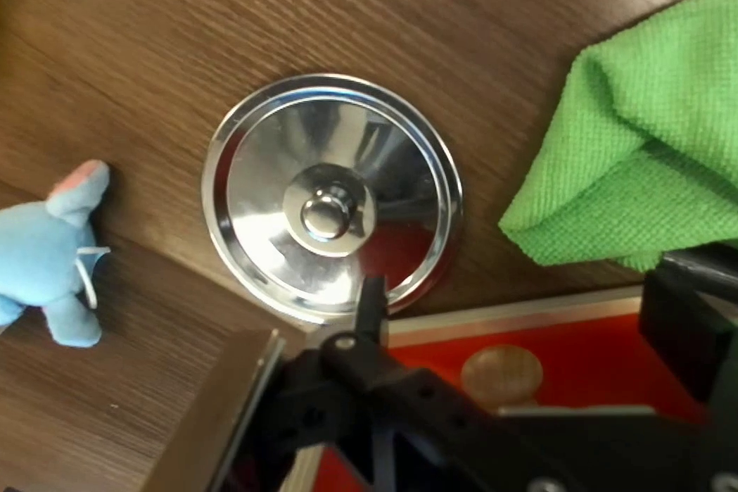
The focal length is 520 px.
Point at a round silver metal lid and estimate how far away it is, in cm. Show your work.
Pixel: (275, 196)
Edges: (205, 216), (458, 176)
Span in the image = sqrt((458 - 205)^2 + (216 - 176)^2) = 256 px
Real span: about 10.0 cm
Depth = focal length * real span / span in the image = 520 * 10.0 / 256 = 20.3 cm
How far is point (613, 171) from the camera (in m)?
0.184
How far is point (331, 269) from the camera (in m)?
0.207
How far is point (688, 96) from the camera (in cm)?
15.3
